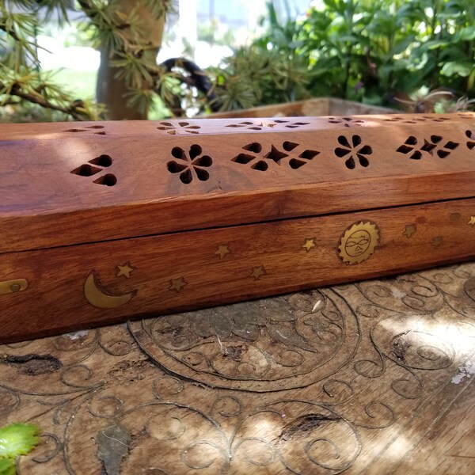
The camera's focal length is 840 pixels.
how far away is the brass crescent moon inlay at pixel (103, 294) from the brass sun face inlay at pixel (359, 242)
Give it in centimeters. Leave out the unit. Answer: 10.1
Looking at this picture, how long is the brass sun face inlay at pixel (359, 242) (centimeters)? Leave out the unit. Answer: 1.9
